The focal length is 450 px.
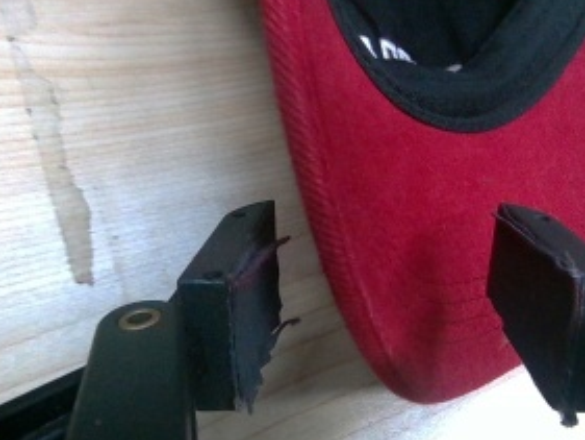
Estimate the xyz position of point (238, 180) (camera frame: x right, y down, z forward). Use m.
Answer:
(-0.017, -0.013, 0.152)

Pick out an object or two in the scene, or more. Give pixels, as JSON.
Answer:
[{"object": "brim", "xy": [486, 232]}]

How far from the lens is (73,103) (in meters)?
0.156

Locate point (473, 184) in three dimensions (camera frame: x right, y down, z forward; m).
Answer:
(0.060, -0.012, 0.143)

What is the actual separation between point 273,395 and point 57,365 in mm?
57

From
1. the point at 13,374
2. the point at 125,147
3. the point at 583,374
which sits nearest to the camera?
the point at 583,374

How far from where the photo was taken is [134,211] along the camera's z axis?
144 millimetres

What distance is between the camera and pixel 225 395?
0.253 ft

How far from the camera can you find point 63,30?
0.550 feet

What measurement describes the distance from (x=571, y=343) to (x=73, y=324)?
0.121 metres

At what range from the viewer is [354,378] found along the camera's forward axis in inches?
5.12

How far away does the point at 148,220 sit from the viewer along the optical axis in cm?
14.3

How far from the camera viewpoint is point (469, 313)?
12.8 cm

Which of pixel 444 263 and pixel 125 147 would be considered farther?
pixel 125 147

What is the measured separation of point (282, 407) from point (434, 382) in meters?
0.042

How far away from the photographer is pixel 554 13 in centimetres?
16.1

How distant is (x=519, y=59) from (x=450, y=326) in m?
0.105

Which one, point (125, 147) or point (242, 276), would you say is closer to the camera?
point (242, 276)
